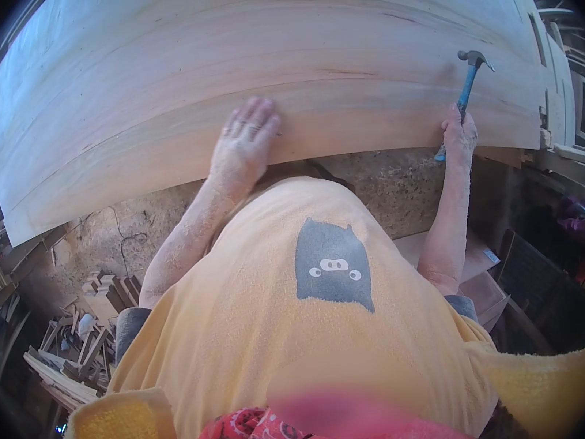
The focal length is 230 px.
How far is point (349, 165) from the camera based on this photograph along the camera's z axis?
1.304m

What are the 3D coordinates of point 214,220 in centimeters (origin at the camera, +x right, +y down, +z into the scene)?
(-12.4, 0.2, 34.4)

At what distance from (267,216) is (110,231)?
1.659 metres

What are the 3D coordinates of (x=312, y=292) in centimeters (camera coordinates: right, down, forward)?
(1.7, 6.1, 18.1)

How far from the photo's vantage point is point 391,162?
134.6 cm

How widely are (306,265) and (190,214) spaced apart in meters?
0.230

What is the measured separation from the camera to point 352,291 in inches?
7.18

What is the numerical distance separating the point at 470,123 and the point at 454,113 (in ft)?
0.125

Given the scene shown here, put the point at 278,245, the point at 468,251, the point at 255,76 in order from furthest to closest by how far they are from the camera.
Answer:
the point at 468,251, the point at 255,76, the point at 278,245

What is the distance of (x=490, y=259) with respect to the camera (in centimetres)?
121.7

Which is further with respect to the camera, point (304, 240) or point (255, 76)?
point (255, 76)

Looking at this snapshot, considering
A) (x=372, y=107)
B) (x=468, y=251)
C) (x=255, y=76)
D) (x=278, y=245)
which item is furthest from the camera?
(x=468, y=251)

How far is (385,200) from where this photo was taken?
1422mm

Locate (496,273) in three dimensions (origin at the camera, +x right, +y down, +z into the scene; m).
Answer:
(2.375, 0.628, 1.746)

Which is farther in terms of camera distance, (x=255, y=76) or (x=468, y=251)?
(x=468, y=251)

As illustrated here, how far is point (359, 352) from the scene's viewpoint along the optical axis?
0.135m

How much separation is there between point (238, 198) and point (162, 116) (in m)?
0.213

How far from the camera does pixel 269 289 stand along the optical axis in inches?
7.12

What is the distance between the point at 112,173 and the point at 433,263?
25.87 inches

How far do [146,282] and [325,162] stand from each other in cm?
117.2

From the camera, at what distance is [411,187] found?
1.389 meters

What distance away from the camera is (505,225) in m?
1.672
